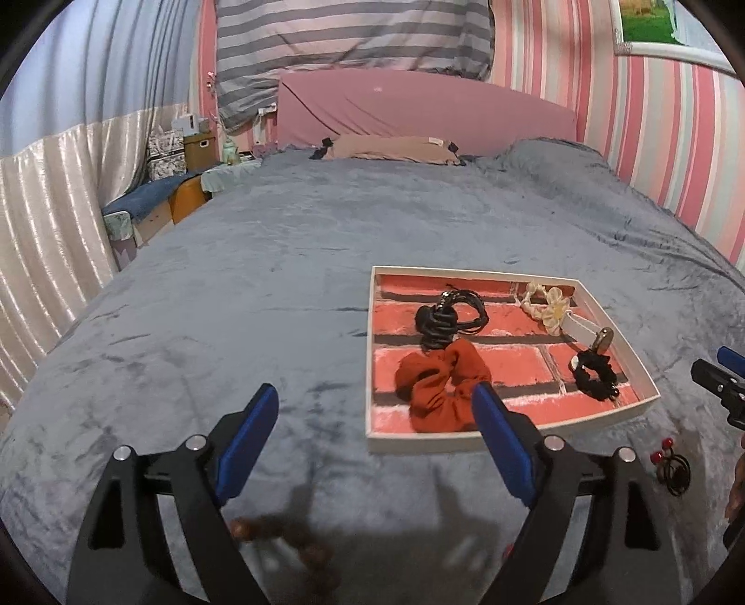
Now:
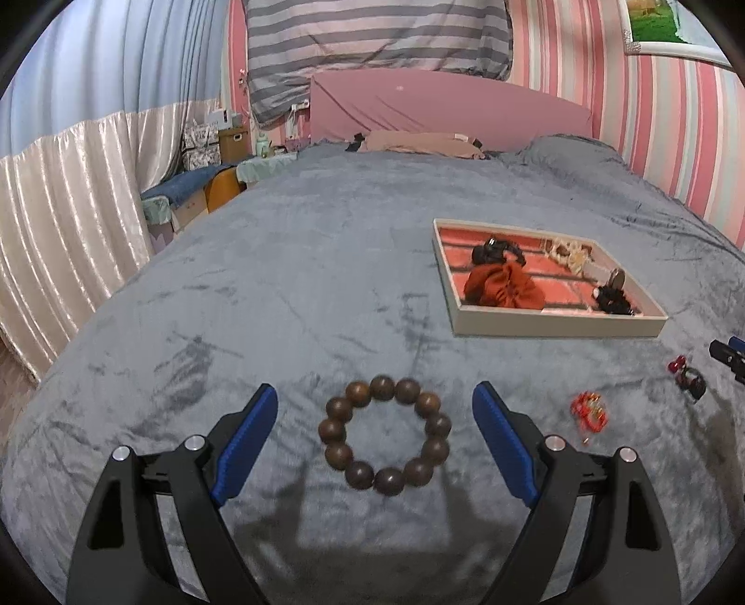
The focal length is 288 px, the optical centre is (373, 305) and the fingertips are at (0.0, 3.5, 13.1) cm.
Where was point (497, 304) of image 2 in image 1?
[430, 413]
